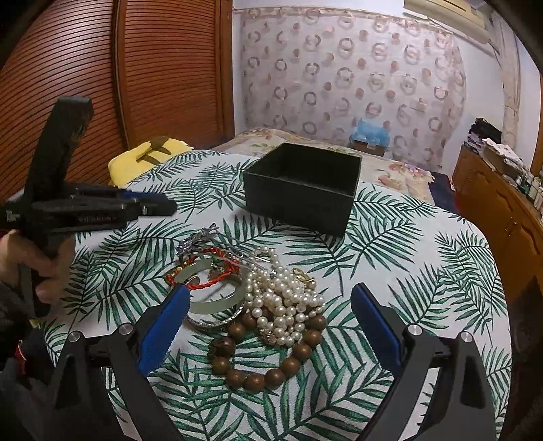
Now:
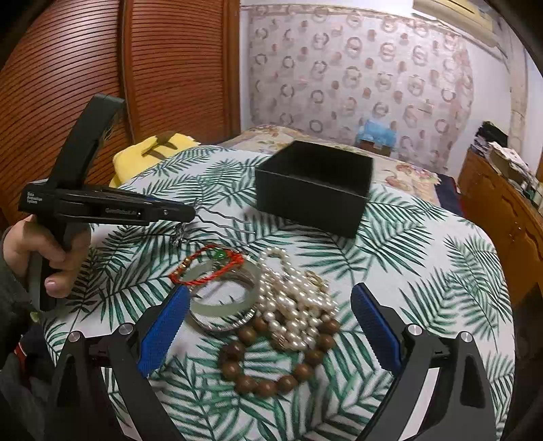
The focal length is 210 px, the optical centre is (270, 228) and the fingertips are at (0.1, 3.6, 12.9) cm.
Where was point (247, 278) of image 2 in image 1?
[237, 277]
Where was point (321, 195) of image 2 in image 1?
[308, 195]
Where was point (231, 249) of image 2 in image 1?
[222, 249]
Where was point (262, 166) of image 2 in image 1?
[250, 168]
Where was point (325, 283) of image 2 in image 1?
[313, 280]
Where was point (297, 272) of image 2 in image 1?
[285, 270]
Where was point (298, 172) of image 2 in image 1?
[286, 174]
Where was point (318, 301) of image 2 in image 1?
[304, 297]
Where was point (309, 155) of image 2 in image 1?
[297, 157]
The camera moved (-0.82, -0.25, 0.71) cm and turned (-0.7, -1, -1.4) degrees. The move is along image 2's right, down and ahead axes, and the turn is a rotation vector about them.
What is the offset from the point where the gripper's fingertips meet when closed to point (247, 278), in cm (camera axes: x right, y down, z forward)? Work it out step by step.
Match in image 1: (237, 277)
Lens distortion: small
Corrected for the turn = (237, 277) rotated by (0.7, 1, 1.4) degrees = (240, 273)
Shift in x = 240 - 247 = -7 px, too small to triangulate
Depth: about 17.9 cm
Right of the camera = (x - centre x) * depth / focal length = (247 - 270) * 17.9 / 210 = -2.0 cm
Down from the camera = (y - centre y) * depth / focal length = (278 - 228) * 17.9 / 210 = 4.3 cm
From the fingertips = (right, down, depth) - fingertips = (-2.0, 4.3, 17.9) - (0.1, 3.6, 12.9) = (-2.1, 0.7, 5.0) cm
Between the fingers? no
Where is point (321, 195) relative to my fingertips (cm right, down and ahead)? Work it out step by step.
Match in image 1: (308, 195)
Lens distortion: small
Corrected for the turn = (308, 195) rotated by (0.7, 1, 1.4) degrees = (313, 193)
Shift in x = 313 - 321 = -8 px, too small to triangulate
Depth: about 20.6 cm
Right of the camera: about 5.1 cm
Down from the camera: about -3.4 cm
From the fingertips = (right, down, depth) - fingertips = (5.1, -3.4, 20.6) - (0.1, 3.6, 12.9) = (5.0, -7.0, 7.7) cm
Between the fingers? no
